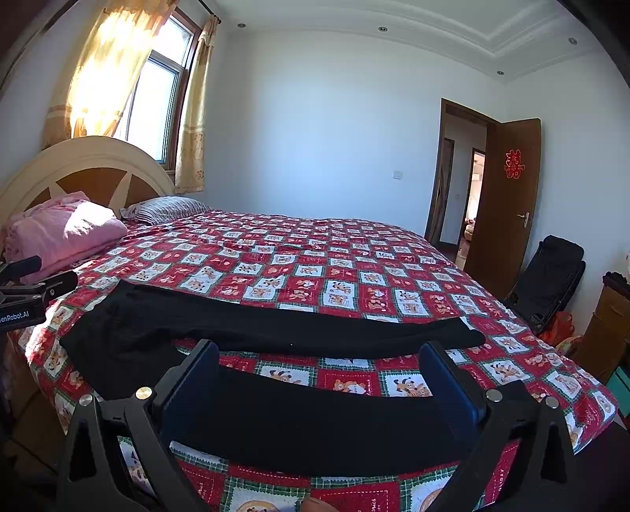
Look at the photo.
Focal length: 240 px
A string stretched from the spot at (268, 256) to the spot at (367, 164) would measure 1.9 m.
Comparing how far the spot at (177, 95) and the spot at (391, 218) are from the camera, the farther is the spot at (391, 218).
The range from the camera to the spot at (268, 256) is 0.8 m.
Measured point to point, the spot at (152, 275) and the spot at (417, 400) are 0.7 m apart.
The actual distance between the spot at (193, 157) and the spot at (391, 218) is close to 2.1 m.
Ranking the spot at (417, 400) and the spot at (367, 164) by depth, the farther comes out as the spot at (367, 164).
